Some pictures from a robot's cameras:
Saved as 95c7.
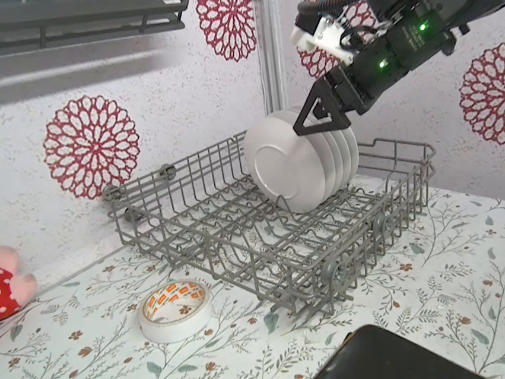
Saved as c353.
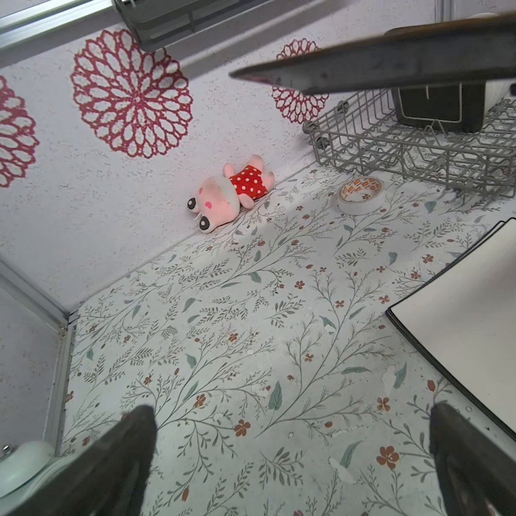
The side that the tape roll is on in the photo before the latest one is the left.
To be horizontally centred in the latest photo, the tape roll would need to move left.
